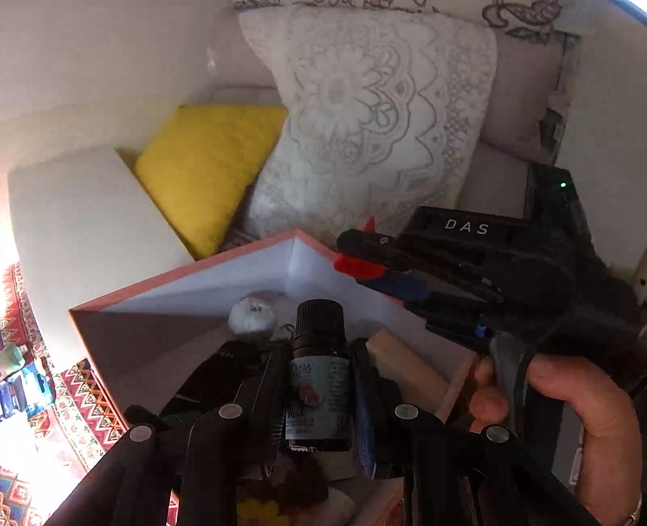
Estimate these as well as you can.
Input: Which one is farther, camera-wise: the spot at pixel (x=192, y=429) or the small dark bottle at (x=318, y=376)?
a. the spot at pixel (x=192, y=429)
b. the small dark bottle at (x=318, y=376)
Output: b
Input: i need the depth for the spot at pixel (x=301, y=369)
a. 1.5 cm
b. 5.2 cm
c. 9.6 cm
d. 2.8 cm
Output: c
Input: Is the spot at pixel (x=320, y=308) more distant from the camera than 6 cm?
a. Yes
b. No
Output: a
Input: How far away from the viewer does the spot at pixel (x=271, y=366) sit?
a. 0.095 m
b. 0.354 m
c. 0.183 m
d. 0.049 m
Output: a
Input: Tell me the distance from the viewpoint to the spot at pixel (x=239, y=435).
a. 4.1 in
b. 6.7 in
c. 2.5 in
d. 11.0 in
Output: c
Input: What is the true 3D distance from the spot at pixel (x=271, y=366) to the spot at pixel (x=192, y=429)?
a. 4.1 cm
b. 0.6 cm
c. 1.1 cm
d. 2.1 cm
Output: a
